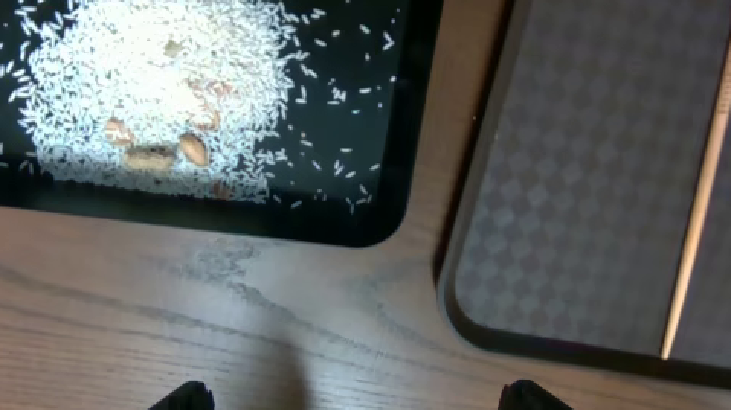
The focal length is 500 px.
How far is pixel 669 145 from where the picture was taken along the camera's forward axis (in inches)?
12.53

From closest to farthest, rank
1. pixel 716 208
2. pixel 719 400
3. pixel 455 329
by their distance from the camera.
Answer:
pixel 455 329 < pixel 716 208 < pixel 719 400

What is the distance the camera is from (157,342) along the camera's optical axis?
305 mm

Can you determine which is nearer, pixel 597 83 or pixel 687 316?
pixel 597 83

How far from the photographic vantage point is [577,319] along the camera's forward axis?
0.334 meters

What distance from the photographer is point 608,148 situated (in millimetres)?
313

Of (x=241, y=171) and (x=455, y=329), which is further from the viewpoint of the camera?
(x=455, y=329)

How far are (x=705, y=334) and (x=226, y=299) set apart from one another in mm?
333

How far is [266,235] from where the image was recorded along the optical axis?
0.272 metres

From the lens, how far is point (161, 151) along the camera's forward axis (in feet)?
0.914

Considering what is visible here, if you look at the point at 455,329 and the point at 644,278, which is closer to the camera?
the point at 455,329

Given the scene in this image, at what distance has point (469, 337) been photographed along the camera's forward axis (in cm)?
31.7

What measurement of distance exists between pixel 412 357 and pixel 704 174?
0.736 ft

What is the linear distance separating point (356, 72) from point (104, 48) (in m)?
0.136

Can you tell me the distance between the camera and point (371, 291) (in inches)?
12.43

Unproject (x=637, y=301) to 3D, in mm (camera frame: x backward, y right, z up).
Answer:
(-337, 185, -66)

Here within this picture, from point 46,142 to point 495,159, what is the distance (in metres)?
0.258

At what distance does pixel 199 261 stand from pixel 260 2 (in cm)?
15.3

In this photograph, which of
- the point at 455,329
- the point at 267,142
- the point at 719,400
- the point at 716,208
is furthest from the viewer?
the point at 719,400

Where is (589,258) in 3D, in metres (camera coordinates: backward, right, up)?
(-0.327, 0.147, -0.035)

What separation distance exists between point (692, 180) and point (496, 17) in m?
0.168

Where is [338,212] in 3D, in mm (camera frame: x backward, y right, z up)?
(-299, -17, -5)

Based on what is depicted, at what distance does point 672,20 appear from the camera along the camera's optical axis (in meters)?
0.303
